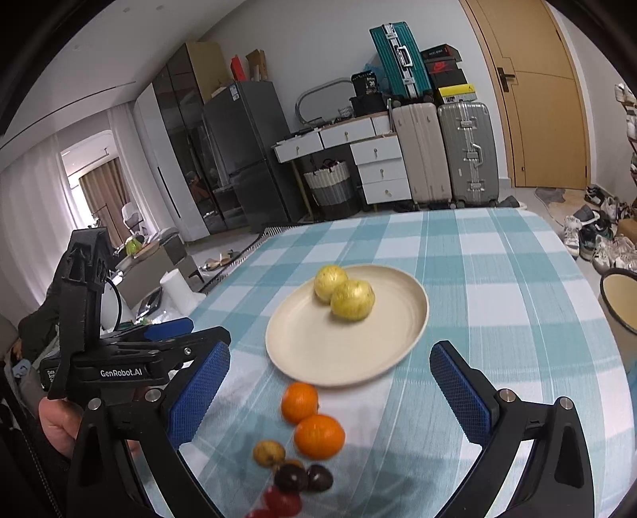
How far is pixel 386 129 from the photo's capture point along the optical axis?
138.6cm

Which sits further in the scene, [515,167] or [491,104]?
[515,167]

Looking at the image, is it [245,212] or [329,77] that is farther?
[245,212]

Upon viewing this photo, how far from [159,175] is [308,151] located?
2128mm

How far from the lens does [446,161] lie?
1325 millimetres

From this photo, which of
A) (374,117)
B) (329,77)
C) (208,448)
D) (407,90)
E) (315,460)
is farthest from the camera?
(329,77)

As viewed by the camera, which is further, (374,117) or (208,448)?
(374,117)

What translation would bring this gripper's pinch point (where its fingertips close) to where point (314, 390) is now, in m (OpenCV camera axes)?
(-0.015, 0.066, 0.072)

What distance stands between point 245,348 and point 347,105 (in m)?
1.985

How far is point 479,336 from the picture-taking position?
215mm

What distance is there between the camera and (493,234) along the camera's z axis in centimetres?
35.4

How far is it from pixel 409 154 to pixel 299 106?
3.635ft

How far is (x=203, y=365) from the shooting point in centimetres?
8.1

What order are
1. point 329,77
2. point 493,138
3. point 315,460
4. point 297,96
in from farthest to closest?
point 297,96
point 329,77
point 493,138
point 315,460

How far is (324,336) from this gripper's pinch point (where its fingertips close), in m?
0.163

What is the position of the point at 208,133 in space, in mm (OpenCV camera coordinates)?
(-1182, -1379, 1859)

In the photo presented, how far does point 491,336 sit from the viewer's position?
0.685ft

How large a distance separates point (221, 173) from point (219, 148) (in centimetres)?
32.3

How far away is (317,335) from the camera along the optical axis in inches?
11.52

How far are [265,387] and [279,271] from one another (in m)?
0.268

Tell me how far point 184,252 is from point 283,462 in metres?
1.753

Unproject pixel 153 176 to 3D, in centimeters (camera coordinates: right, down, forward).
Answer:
(-227.5, -127.5, 235.2)

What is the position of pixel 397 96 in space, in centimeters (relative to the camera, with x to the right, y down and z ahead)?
(43.3, -116.2, 123.3)

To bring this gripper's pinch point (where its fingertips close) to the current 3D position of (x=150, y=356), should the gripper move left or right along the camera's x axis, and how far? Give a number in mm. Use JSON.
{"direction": "left", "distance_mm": 114}

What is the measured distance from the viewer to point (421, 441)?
0.153 metres

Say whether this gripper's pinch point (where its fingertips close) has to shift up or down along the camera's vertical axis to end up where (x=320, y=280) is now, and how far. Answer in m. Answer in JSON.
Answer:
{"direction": "up", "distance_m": 0.030}

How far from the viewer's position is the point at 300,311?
33.8cm
